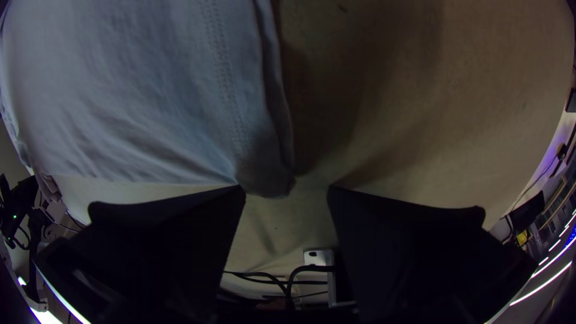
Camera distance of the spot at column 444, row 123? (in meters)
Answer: 0.080 m
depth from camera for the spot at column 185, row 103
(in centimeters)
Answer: 8.4 cm
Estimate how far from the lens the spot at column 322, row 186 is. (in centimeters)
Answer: 11.1 cm
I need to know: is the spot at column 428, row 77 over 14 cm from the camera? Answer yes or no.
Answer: no
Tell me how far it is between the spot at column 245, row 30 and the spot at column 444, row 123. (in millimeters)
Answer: 98 mm
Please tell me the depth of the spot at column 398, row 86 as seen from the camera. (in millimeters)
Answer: 72 mm
